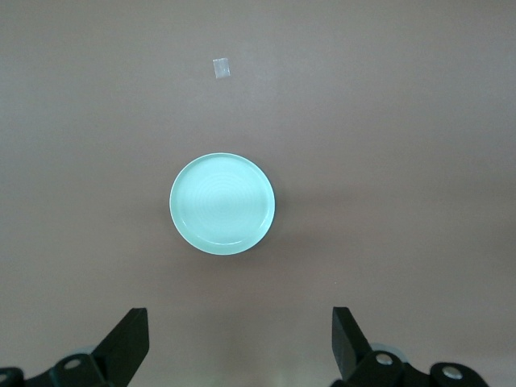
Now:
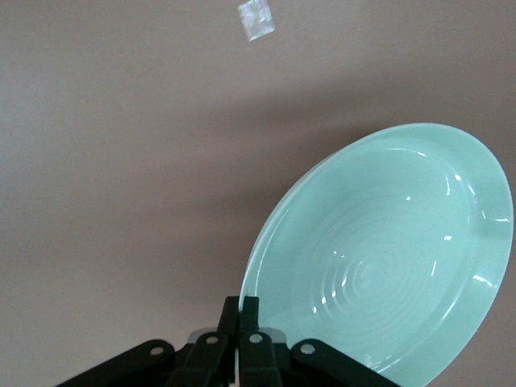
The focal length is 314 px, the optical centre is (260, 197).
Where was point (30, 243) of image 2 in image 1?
[27, 185]
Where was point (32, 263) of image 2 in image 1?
[22, 203]
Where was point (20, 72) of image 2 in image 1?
[71, 67]
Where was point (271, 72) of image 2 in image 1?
[225, 96]
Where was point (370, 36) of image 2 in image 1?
[278, 88]
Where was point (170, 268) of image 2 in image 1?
[134, 217]
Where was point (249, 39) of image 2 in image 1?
[216, 77]
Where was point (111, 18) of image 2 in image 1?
[140, 50]
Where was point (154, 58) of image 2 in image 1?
[160, 76]
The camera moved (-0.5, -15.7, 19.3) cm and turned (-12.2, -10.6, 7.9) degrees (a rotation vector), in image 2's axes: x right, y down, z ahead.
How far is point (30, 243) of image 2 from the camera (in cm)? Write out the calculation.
Same point in image 1: (27, 185)
Lens distortion: small
Without the rotation = (27, 185) rotated by (12.2, 10.6, -7.9) degrees = (100, 148)
Disparity in y = 148 − 243 = -95 px
Pixels from centre = 148 − 197 = -49 px
Depth = (focal length × move down − pixels from centre × move ahead) ÷ disparity = (314 × (-15.7) − (-49) × 19.3) ÷ (-95) = (-4929.8 − (-945.7)) ÷ (-95) = -3984.1 ÷ (-95) = 41.9 cm
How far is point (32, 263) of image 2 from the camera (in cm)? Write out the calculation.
Same point in image 1: (22, 203)
Lens distortion: small
Without the rotation = (22, 203) rotated by (12.2, 10.6, -7.9) degrees = (100, 164)
Disparity in y = 164 − 263 = -99 px
Pixels from centre = 164 − 197 = -33 px
Depth = (focal length × move down − pixels from centre × move ahead) ÷ disparity = (314 × (-15.7) − (-33) × 19.3) ÷ (-99) = (-4929.8 − (-636.9)) ÷ (-99) = -4292.9 ÷ (-99) = 43.4 cm
